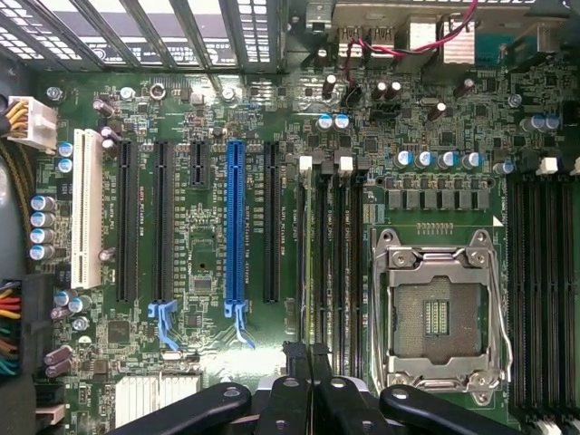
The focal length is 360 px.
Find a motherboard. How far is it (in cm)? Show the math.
Location: (246, 213)
Edges: (42, 250), (527, 243)
Apparent size = √((527 − 42)² + (250 − 243)²) = 485 px
Physical size ≈ 28.2 cm
Distance from the camera = focal length × physical size / apparent size = 360 × 28.2 / 485 = 20.9 cm
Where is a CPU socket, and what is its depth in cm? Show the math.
Location: (438, 325)
Edges: (440, 391), (442, 245)
Apparent size = √((442 − 440)² + (391 − 245)²) = 146 px
Physical size ≈ 8.5 cm
Distance from the camera = focal length × physical size / apparent size = 360 × 8.5 / 146 = 21.0 cm
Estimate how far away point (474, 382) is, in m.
0.206
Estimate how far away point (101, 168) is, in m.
0.204
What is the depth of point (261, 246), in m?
0.209
